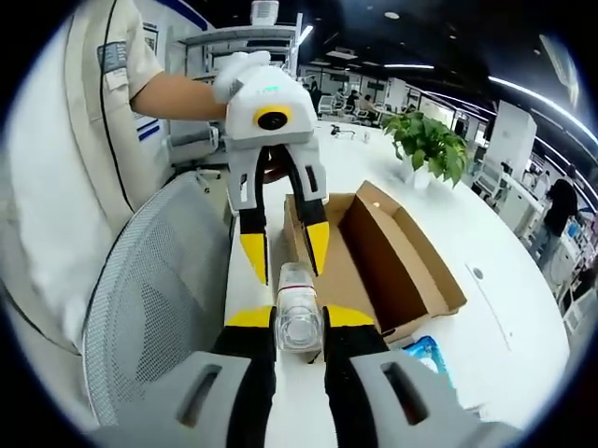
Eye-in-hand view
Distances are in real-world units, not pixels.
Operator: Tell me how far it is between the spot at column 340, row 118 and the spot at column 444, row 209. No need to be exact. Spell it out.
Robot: Five hundred twenty-five centimetres
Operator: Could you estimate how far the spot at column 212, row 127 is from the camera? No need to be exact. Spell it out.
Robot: One hundred ninety centimetres
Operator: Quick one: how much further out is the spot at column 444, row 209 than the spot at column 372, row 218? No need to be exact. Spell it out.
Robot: Twenty-three centimetres
